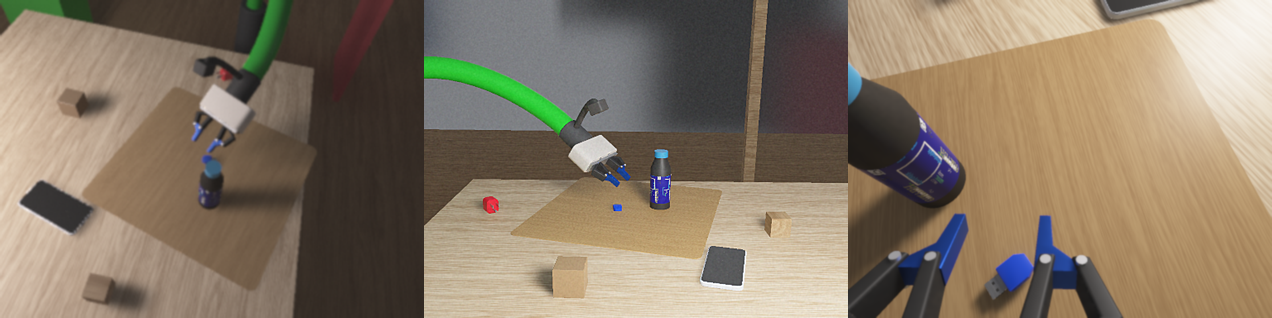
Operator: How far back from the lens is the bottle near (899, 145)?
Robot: 158 millimeters
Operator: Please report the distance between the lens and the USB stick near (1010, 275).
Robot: 199 millimeters
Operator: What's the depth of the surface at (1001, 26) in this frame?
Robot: 317 millimeters
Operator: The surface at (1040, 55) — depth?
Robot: 295 millimeters
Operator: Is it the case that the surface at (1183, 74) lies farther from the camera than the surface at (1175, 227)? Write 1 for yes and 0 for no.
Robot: 1
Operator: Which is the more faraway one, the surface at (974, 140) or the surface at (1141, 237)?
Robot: the surface at (974, 140)
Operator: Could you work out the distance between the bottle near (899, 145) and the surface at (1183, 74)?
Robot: 244 millimeters
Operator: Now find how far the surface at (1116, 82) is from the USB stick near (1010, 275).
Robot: 190 millimeters
